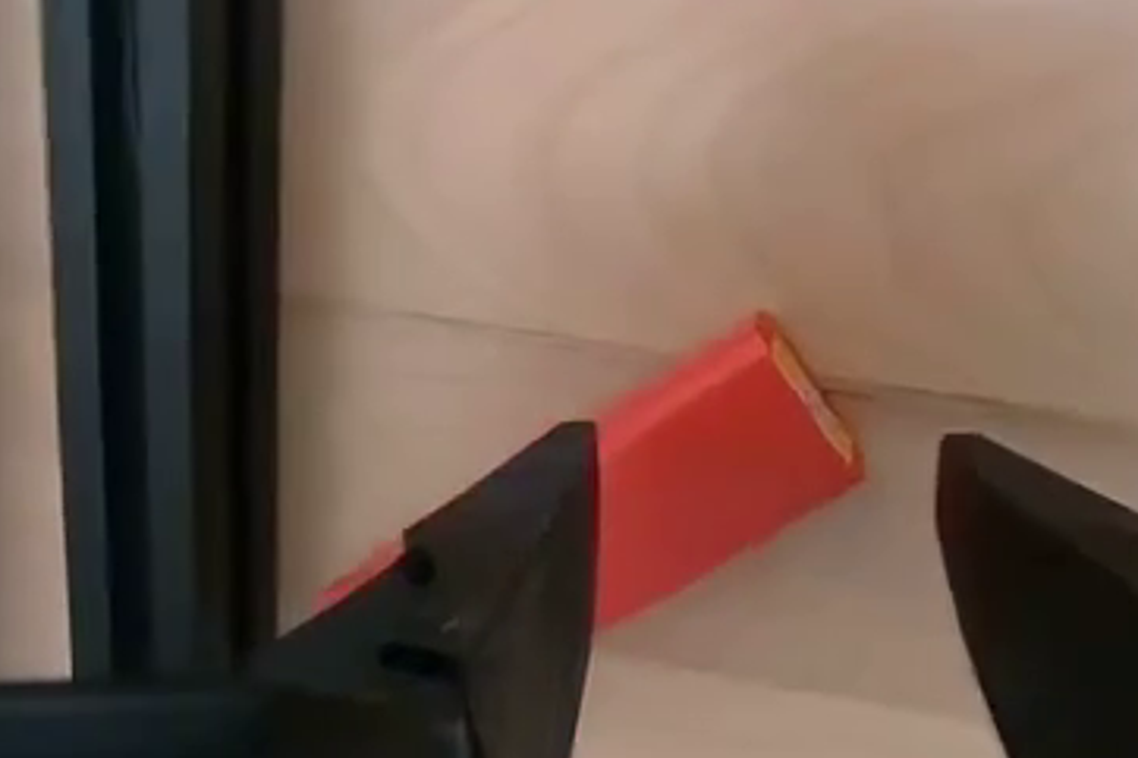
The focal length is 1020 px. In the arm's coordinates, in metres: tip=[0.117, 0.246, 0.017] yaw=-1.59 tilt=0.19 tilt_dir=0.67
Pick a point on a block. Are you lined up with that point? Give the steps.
Block: at (630, 485)
Where the gripper would land: (783, 438)
Offset right in the picture ≈ -0.019 m
Offset up in the picture ≈ -0.006 m
Picture right, in the arm's axes = (cos(yaw), sin(yaw)) = (cos(-1.59), sin(-1.59)) = (-0.019, -1.000)
Picture up, in the arm's axes = (-sin(yaw), cos(yaw)) = (1.000, -0.019)
Move = offset right × picture right + offset up × picture up = -0.019 × (-0.019, -1.000) + (-0.006) × (1.000, -0.019) = (-0.006, 0.019) m
Target = tip + move = (0.117, 0.246) + (-0.006, 0.019) = (0.111, 0.265) m
Distance to move = √((-0.006)² + 0.019²) = 0.01992 m
Lined up (within 0.02 m)? 0.01992 < 0.02, so yes
